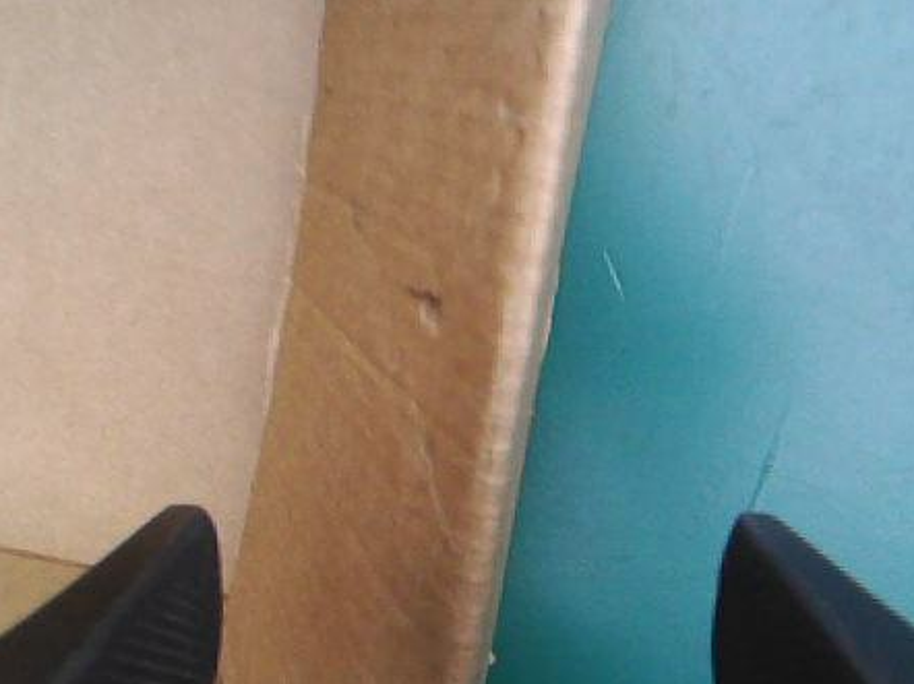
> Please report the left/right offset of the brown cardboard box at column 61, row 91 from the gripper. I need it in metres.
0.090 m to the left
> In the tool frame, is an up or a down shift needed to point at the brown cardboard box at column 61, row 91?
up
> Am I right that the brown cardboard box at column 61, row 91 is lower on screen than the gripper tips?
no
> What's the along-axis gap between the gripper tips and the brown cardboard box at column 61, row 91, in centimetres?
13.0 cm
